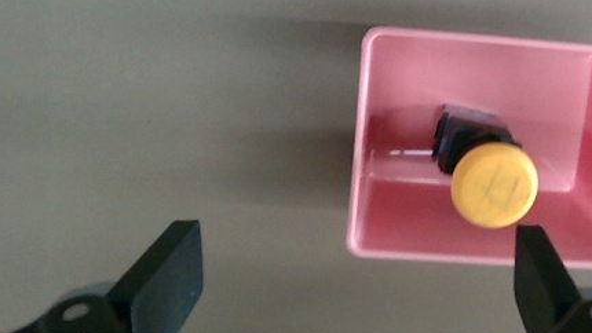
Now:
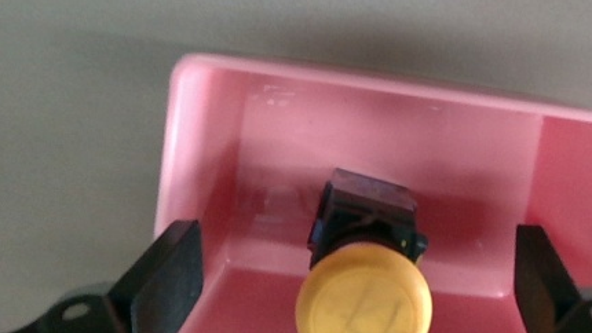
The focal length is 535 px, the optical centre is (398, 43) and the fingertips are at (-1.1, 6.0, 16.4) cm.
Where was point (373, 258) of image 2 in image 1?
[499, 150]
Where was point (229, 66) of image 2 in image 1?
[390, 33]
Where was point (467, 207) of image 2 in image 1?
[539, 126]
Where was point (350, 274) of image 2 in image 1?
[486, 161]
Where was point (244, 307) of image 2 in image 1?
[391, 203]
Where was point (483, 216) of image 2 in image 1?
[552, 133]
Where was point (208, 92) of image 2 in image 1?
[372, 53]
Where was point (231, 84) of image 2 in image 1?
[384, 46]
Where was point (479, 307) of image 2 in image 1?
[552, 198]
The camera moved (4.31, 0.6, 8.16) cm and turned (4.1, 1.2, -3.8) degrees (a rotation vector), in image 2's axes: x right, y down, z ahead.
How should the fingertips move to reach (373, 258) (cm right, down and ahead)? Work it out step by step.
In image 1: (499, 150)
Lens distortion: small
Without the rotation = (499, 150) rotated by (-4.1, -1.2, 3.8) degrees = (480, 196)
Shift in x = 480 - 373 = 107 px
Pixels from centre = 480 - 398 = 82 px
Depth = (focal length * move right - pixels from centre * move ahead) / shift = (535 * 4.31 - 82 * 8.16) / 107 = (2305.85 - 669.12) / 107 = 1636.73 / 107 = 15.3 cm
Right of the camera = (x - centre x) * depth / focal length = (373 - 398) * 15.3 / 535 = -0.7 cm
Down from the camera = (y - centre y) * depth / focal length = (258 - 43) * 15.3 / 535 = 6.1 cm
Offset = (right, down, depth) - fingertips = (-0.7, 6.1, 15.3) - (-1.1, 6.0, 16.4) = (0.4, 0.1, -1.1) cm
Between the fingers? yes
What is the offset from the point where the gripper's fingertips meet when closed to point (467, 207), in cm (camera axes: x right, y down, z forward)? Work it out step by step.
In image 1: (539, 126)
Lens distortion: small
Without the rotation = (539, 126) rotated by (-4.1, -1.2, 3.8) degrees = (522, 174)
Shift in x = 522 - 467 = 55 px
Pixels from centre = 522 - 398 = 124 px
Depth = (focal length * move right - pixels from centre * move ahead) / shift = (535 * 4.31 - 124 * 8.16) / 55 = (2305.85 - 1011.84) / 55 = 1294.01 / 55 = 23.5 cm
Right of the camera = (x - centre x) * depth / focal length = (467 - 398) * 23.5 / 535 = 3.0 cm
Down from the camera = (y - centre y) * depth / focal length = (207 - 43) * 23.5 / 535 = 7.2 cm
Offset = (right, down, depth) - fingertips = (3.0, 7.2, 23.5) - (-1.1, 6.0, 16.4) = (4.1, 1.2, 7.1) cm
Between the fingers? no
